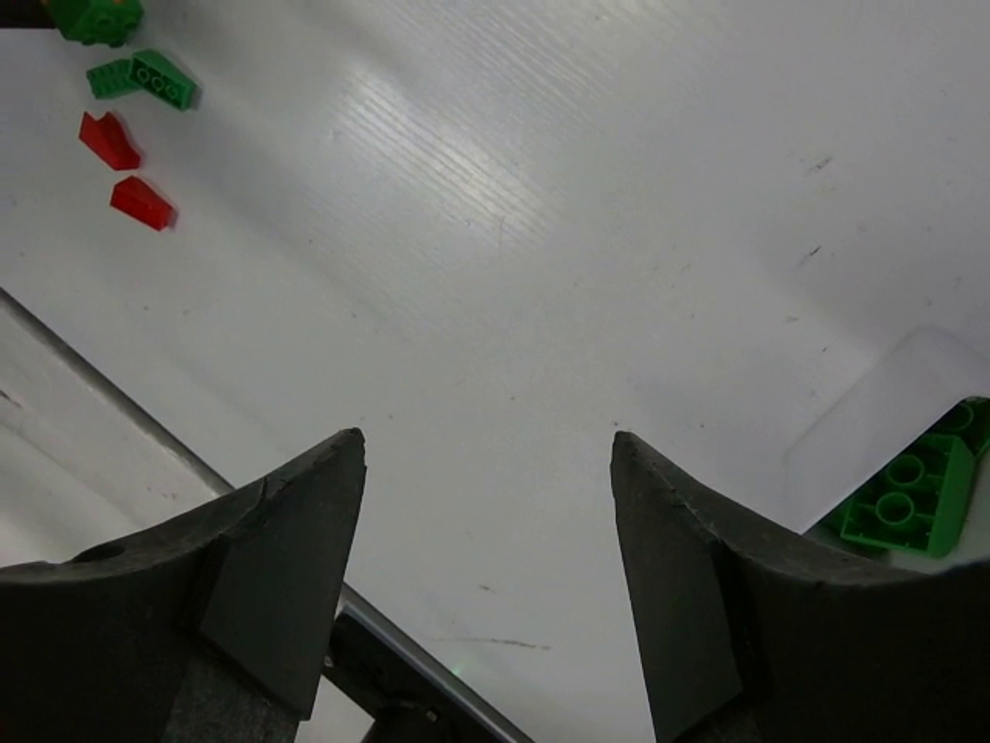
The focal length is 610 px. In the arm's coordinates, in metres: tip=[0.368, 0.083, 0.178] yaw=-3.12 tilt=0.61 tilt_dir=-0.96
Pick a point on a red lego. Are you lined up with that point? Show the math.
Red lego: pixel (104, 135)
Where the gripper would land if lowered vertically: (623, 287)
Offset right in the image ≈ -0.314 m
Offset up in the image ≈ 0.070 m
Image right, in the arm's axes = (cos(yaw), sin(yaw)) = (cos(-3.12), sin(-3.12)) = (-1.000, -0.022)
Image up, in the arm's axes = (-sin(yaw), cos(yaw)) = (0.022, -1.000)
Move = offset right × image right + offset up × image up = -0.314 × (-1.000, -0.022) + 0.070 × (0.022, -1.000) = (0.316, -0.063) m
Target = tip + move = (0.368, 0.083) + (0.316, -0.063) = (0.684, 0.020) m
Distance to move = √(0.316² + (-0.063)²) = 0.322 m
Lined up (within 0.02 m)? 0.322 ≥ 0.02, so no
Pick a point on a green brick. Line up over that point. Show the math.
Green brick: pixel (152, 70)
Where the gripper would land if lowered vertically: (623, 287)
Offset right in the image ≈ -0.264 m
Offset up in the image ≈ 0.104 m
Image right, in the arm's axes = (cos(yaw), sin(yaw)) = (cos(-3.12), sin(-3.12)) = (-1.000, -0.022)
Image up, in the arm's axes = (-sin(yaw), cos(yaw)) = (0.022, -1.000)
Move = offset right × image right + offset up × image up = -0.264 × (-1.000, -0.022) + 0.104 × (0.022, -1.000) = (0.266, -0.098) m
Target = tip + move = (0.368, 0.083) + (0.266, -0.098) = (0.634, -0.015) m
Distance to move = √(0.266² + (-0.098)²) = 0.283 m
Lined up before moving (within 0.02 m)? 0.283 ≥ 0.02, so no
